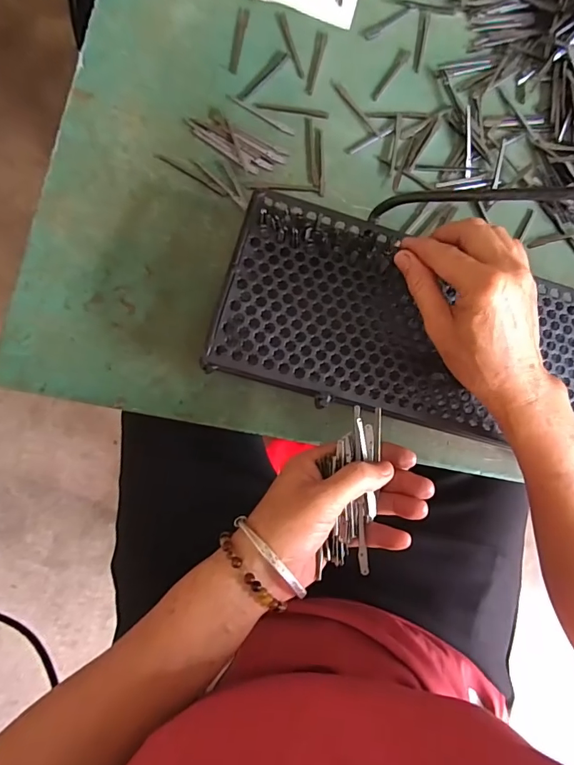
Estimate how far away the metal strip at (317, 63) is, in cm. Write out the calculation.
Edge pixels: (323, 32), (307, 94)
Real size ~ 6.2 cm
Size in pixels = sqrt((323 - 307)**2 + (94 - 32)**2) = 64 px
Focal length ~ 440 px
Distance from the camera = focal length * real size / size in pixels = 440 * 6.2 / 64 = 42.6 cm
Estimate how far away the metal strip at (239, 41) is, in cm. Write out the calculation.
Edge pixels: (244, 8), (231, 73)
Real size ~ 6.4 cm
Size in pixels = sqrt((244 - 231)**2 + (73 - 8)**2) = 66 px
Distance from the camera = focal length * real size / size in pixels = 440 * 6.4 / 66 = 42.7 cm
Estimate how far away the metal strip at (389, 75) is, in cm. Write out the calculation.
Edge pixels: (407, 50), (374, 101)
Real size ~ 6.0 cm
Size in pixels = sqrt((407 - 374)**2 + (101 - 50)**2) = 61 px
Distance from the camera = focal length * real size / size in pixels = 440 * 6.0 / 61 = 43.3 cm
